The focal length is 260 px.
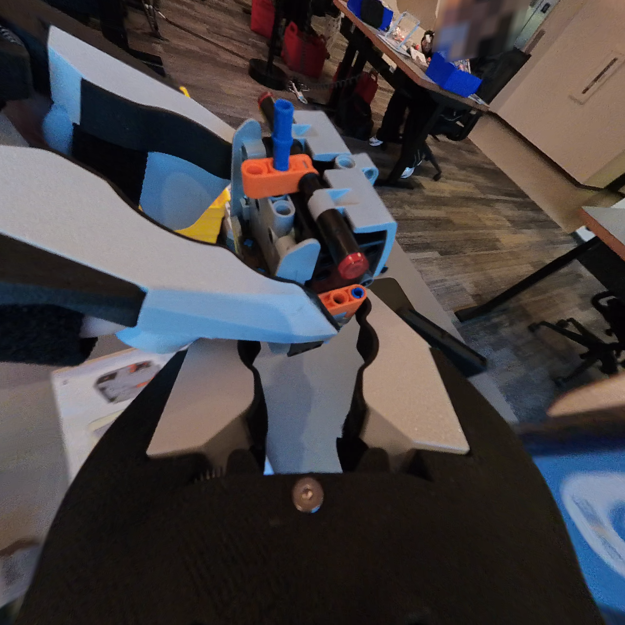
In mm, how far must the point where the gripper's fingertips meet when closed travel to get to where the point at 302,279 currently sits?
64

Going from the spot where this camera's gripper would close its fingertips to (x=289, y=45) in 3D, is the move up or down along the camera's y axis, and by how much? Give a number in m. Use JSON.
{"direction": "up", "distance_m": 2.782}

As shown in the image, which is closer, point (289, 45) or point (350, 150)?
point (350, 150)

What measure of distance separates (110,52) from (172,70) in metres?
2.74

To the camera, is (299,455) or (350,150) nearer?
(299,455)

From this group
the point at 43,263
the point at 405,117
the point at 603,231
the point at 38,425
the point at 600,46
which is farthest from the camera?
the point at 600,46

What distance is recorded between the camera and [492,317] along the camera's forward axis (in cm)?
174.3

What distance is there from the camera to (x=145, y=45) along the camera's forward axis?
2031 millimetres

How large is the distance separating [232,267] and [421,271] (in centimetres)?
185.3

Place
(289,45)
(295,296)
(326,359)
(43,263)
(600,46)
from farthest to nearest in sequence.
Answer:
1. (600,46)
2. (289,45)
3. (326,359)
4. (295,296)
5. (43,263)

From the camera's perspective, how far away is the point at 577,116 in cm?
459.4

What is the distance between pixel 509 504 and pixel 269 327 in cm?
6.8

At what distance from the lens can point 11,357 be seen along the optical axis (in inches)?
2.42

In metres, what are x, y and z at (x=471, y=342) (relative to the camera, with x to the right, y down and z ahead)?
(0.932, 0.176, 1.534)

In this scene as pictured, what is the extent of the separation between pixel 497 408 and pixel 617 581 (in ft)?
0.98

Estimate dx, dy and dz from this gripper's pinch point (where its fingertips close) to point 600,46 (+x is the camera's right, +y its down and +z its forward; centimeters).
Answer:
(466.0, -429.2, 409.4)

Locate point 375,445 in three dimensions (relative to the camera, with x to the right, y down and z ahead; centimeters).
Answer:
(1.7, 3.6, 7.1)

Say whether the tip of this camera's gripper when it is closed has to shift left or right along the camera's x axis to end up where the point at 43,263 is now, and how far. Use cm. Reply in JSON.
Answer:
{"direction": "left", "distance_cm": 4.7}

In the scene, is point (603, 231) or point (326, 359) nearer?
point (326, 359)

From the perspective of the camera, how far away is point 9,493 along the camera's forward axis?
17.7 cm

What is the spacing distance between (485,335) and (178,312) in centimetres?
190.4

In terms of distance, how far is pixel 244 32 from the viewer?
2.99 metres

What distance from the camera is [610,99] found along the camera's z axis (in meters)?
4.24

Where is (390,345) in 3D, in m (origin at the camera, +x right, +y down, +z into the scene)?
(0.028, 0.012, 0.093)

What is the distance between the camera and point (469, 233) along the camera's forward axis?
2.32 metres

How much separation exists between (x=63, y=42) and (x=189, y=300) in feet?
0.30

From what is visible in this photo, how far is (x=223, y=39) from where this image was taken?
2.67 meters
